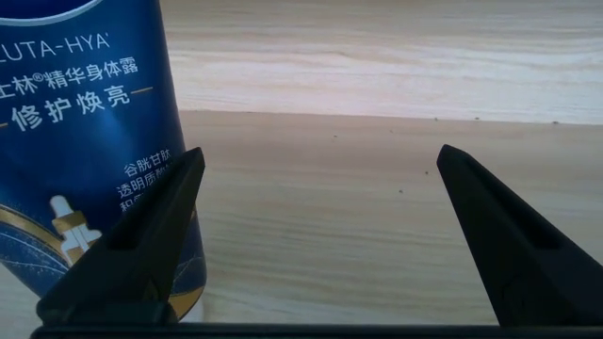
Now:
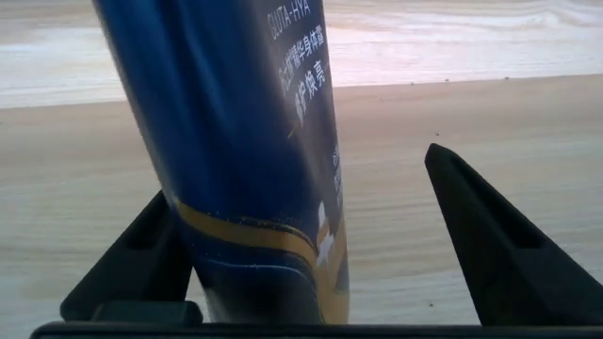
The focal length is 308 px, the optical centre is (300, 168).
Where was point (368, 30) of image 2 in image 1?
[387, 62]
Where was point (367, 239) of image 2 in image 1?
[289, 262]
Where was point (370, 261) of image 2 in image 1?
[279, 282]
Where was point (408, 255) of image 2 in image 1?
[318, 286]
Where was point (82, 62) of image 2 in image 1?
hidden
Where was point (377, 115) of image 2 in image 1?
[376, 146]
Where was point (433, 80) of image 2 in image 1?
[461, 117]
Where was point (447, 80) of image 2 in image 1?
[477, 118]
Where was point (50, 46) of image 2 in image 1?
hidden
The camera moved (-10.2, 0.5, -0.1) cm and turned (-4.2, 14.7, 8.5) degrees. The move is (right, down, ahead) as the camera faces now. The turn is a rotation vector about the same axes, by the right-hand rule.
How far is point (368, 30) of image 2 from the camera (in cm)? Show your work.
In image 1: (387, 62)
Lens distortion: small
Without the rotation = (387, 62) rotated by (4.2, -14.7, -8.5) degrees = (289, 34)
Shift in x = 289 − 368 = -79 px
Pixels from centre = 289 − 300 = -11 px
Depth = (focal length × move right − pixels from centre × move ahead) / shift = (308 × (-10.2) − (-11) × (-0.1)) / (-79) = (-3141.6 − 1.1) / (-79) = -3142.7 / (-79) = 39.8 cm
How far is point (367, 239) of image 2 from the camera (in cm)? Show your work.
In image 1: (289, 262)
Lens distortion: small
Without the rotation = (289, 262) rotated by (4.2, -14.7, -8.5) degrees = (222, 247)
Shift in x = 222 − 367 = -145 px
Pixels from centre = 222 − 300 = -78 px
Depth = (focal length × move right − pixels from centre × move ahead) / shift = (308 × (-10.2) − (-78) × (-0.1)) / (-145) = (-3141.6 − 7.8) / (-145) = -3149.4 / (-145) = 21.7 cm
